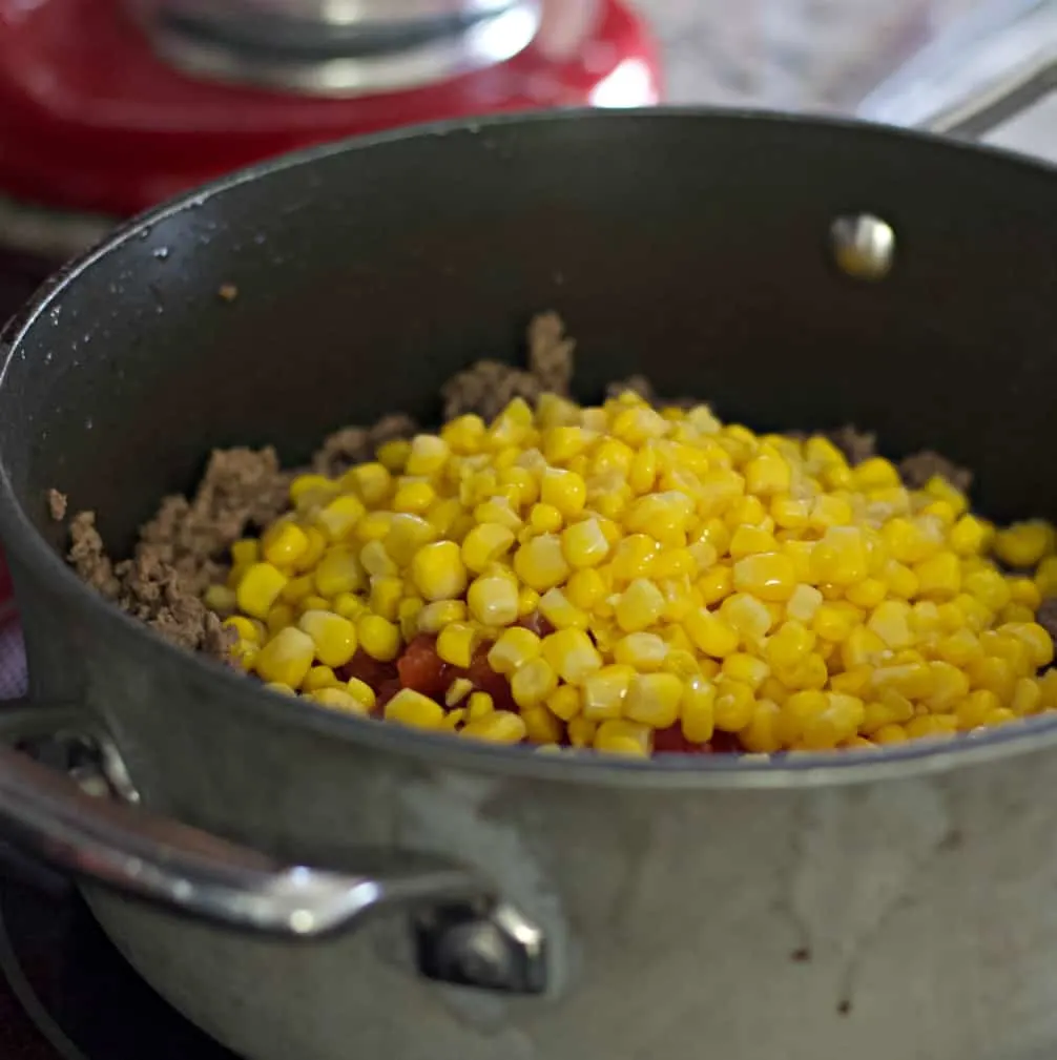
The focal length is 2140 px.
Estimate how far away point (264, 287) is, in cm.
40.2
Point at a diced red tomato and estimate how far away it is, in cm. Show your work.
Location: (426, 668)
Opposite edges: (410, 642), (442, 701)
Apparent size = sqrt((442 - 410)**2 + (701 - 642)**2) = 67 px
True size ~ 1.2 cm
Depth = focal length * true size / apparent size = 2140 * 1.2 / 67 = 38.3 cm
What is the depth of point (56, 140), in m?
0.442
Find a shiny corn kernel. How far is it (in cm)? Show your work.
Location: (496, 727)
Opposite edges: (460, 730), (526, 727)
Apparent size = sqrt((526 - 460)**2 + (730 - 727)**2) = 66 px
True size ~ 1.1 cm
Depth = focal length * true size / apparent size = 2140 * 1.1 / 66 = 35.7 cm
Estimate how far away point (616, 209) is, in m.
0.424
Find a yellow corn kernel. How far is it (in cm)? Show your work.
Location: (698, 708)
Opposite edges: (697, 674), (698, 742)
Apparent size = sqrt((698 - 697)**2 + (742 - 674)**2) = 68 px
True size ~ 1.1 cm
Depth = focal length * true size / apparent size = 2140 * 1.1 / 68 = 34.6 cm
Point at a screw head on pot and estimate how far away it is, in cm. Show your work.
Location: (863, 246)
Opposite edges: (837, 217), (887, 274)
Apparent size = sqrt((887 - 837)**2 + (274 - 217)**2) = 76 px
True size ~ 1.5 cm
Depth = focal length * true size / apparent size = 2140 * 1.5 / 76 = 42.2 cm
